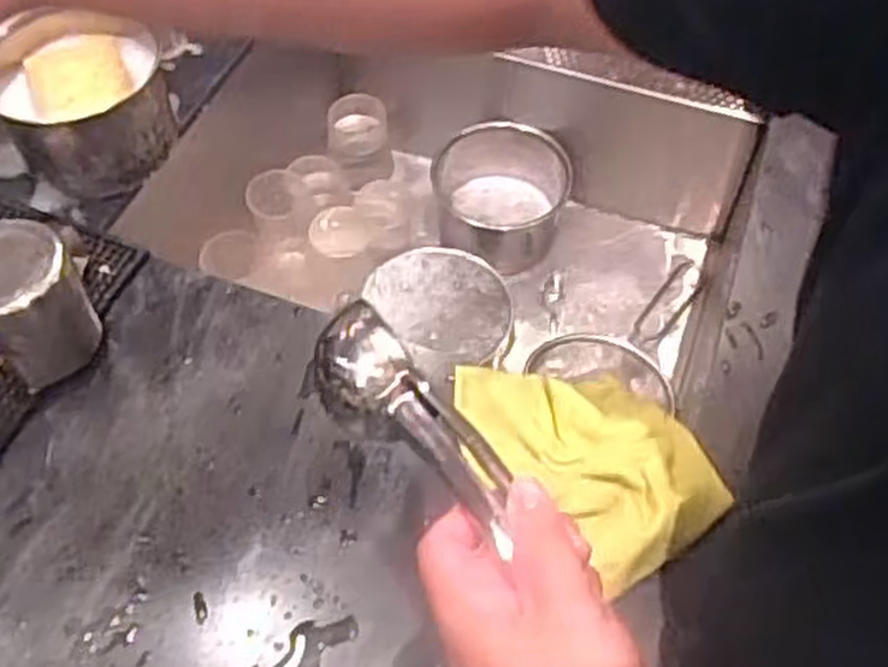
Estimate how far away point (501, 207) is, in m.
1.023
